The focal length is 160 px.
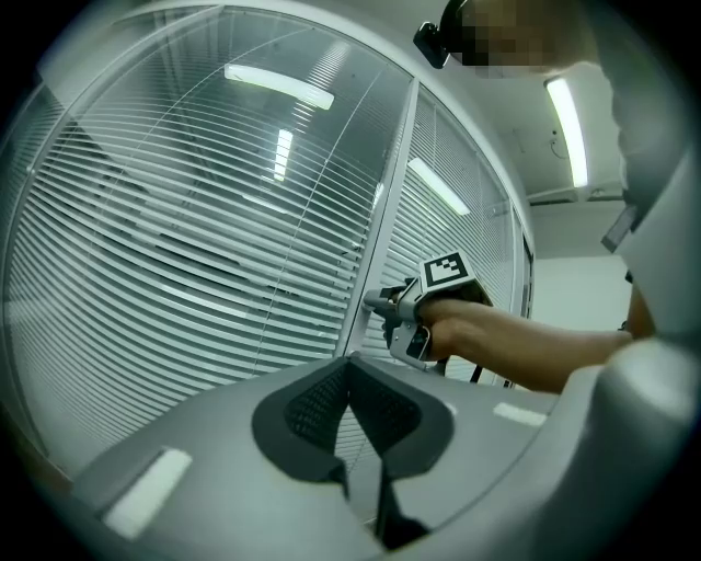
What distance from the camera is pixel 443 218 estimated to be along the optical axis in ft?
1.72

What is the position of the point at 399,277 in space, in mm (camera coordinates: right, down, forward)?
(126, -4, 419)

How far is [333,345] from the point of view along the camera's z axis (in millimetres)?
326

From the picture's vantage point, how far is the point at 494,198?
2.825 feet

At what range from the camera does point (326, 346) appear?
320 millimetres

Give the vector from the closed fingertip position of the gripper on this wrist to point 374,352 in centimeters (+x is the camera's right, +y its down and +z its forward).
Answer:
(4.8, 12.3, 26.8)

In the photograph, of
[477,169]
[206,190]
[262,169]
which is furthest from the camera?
[477,169]

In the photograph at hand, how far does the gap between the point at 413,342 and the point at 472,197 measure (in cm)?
85.8

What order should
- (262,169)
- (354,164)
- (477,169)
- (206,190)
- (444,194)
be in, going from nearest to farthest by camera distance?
(206,190) → (262,169) → (354,164) → (444,194) → (477,169)

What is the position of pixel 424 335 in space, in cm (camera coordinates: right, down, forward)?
(9.1, 7.0, 18.9)

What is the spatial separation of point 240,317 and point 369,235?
30.9 cm

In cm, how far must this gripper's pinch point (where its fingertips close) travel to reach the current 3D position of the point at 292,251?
24.1

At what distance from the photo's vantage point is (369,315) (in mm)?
333

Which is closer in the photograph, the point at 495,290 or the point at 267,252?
the point at 267,252

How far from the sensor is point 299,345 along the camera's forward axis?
30.0 centimetres

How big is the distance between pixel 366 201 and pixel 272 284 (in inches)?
11.09

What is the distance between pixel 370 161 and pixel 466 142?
935mm

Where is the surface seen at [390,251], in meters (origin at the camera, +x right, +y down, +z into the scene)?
(0.100, -0.070, 0.406)

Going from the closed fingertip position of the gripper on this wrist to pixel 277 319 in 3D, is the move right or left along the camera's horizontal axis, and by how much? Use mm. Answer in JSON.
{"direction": "left", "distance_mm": 142}

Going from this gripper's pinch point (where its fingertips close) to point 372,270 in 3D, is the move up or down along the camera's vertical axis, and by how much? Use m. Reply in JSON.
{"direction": "up", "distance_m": 0.073}

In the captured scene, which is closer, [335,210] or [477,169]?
[335,210]

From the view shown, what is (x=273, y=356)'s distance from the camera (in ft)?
0.89

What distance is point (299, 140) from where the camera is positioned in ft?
0.98

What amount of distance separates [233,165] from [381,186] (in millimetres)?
341

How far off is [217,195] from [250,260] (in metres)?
0.14

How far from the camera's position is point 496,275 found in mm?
774

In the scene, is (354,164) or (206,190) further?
(354,164)
